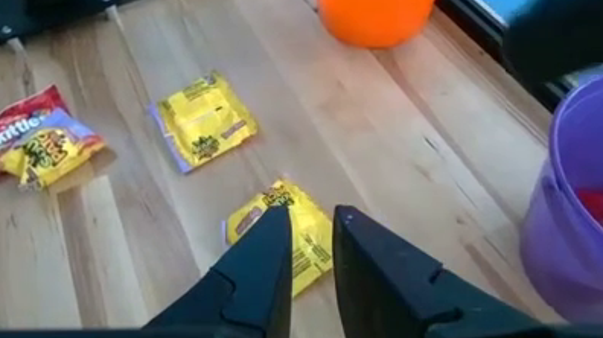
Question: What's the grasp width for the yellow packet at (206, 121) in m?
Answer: 0.072 metres wide.

